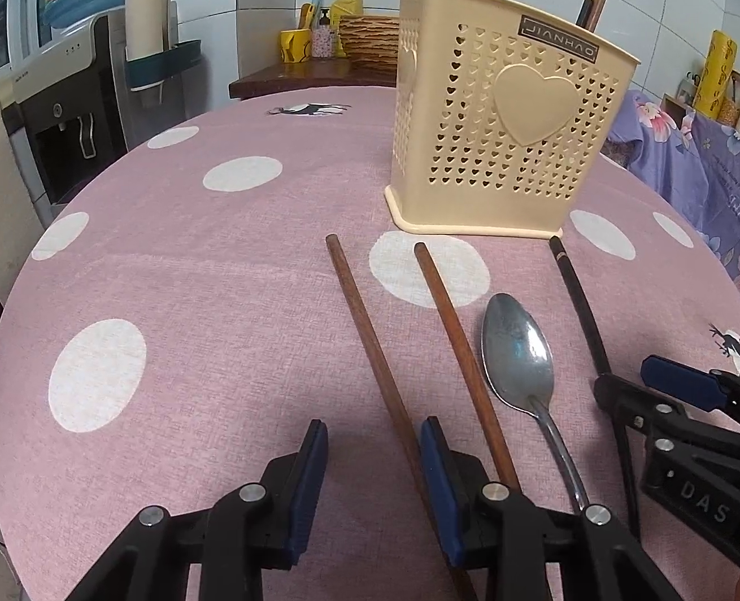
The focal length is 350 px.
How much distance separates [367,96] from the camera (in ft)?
1.543

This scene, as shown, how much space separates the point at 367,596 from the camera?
0.273ft

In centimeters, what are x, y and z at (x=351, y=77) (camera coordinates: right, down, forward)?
(-3.8, -45.6, 59.8)

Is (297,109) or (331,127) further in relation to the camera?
(297,109)

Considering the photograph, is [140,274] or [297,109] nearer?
[140,274]

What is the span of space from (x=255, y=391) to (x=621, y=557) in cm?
13.8

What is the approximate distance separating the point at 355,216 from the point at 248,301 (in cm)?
9.5

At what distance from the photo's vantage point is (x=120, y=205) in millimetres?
241

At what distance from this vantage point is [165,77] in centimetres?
47.5

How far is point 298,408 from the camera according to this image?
0.132 meters

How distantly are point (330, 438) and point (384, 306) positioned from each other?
7.2cm

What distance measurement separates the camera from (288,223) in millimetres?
216

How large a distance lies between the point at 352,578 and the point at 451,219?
20.0 cm

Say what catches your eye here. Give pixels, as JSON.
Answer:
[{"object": "water dispenser", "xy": [66, 112]}]

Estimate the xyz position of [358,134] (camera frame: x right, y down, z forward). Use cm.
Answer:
(-1.2, -17.7, 33.8)

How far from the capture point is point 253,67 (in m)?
0.689

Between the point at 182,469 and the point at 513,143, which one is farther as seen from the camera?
the point at 513,143

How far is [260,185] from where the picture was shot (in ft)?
0.830
